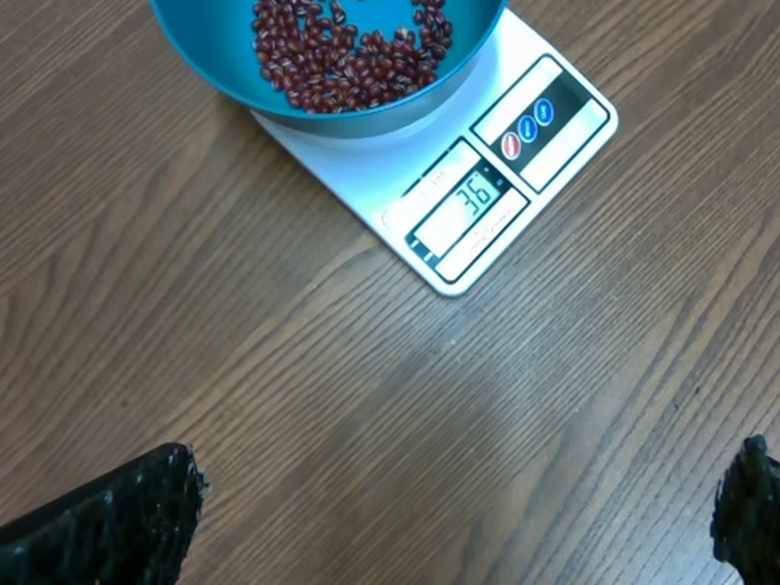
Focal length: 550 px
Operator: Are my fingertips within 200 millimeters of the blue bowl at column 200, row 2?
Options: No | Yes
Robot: No
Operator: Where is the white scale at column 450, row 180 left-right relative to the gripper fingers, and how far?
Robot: Left by 0.4 inches.
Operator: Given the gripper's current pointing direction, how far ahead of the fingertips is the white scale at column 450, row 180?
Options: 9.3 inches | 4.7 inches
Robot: 9.3 inches
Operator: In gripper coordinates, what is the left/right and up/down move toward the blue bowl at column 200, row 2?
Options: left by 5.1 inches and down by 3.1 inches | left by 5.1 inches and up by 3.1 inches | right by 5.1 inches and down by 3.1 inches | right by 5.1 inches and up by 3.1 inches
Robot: left by 5.1 inches and up by 3.1 inches
